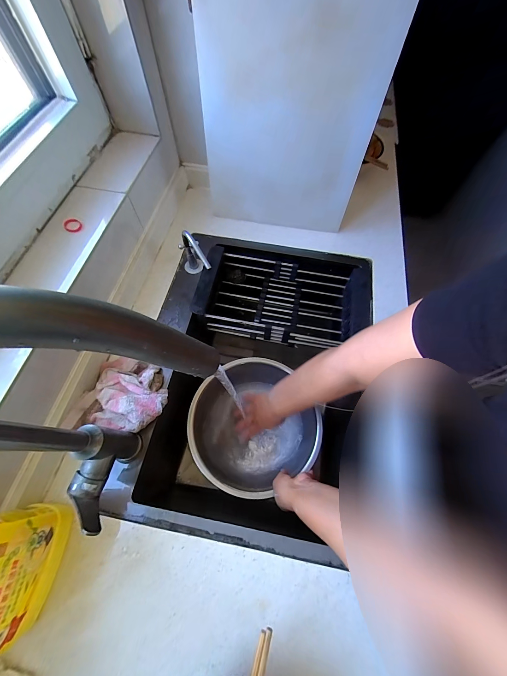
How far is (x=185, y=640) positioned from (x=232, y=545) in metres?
0.11

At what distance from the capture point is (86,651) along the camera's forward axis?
0.33 m

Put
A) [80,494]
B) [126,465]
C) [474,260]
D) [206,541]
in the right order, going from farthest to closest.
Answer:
[474,260] > [126,465] > [206,541] > [80,494]

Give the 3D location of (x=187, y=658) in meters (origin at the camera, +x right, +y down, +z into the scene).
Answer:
(-0.084, 0.405, 0.328)

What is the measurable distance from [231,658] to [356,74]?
3.476ft

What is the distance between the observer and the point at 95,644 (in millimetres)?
334

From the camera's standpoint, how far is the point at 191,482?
587 millimetres

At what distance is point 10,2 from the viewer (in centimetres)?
38.4

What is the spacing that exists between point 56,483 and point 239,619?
13.22 inches

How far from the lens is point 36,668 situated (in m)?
0.32

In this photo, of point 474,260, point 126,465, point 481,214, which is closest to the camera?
point 126,465

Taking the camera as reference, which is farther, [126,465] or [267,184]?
[267,184]

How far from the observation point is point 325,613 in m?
0.35

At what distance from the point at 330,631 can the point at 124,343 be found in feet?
1.57

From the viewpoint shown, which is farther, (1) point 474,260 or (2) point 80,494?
(1) point 474,260

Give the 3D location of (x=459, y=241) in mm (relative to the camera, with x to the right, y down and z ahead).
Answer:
(1088, -508, 1371)

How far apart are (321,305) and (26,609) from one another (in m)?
0.70

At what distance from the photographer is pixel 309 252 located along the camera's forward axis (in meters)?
0.64

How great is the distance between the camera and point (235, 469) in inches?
23.60

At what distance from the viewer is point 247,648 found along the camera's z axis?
0.33m

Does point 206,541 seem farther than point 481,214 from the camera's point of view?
No

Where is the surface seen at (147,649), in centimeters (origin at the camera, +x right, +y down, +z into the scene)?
(-13.5, 39.8, 33.2)

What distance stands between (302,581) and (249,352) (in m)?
0.59
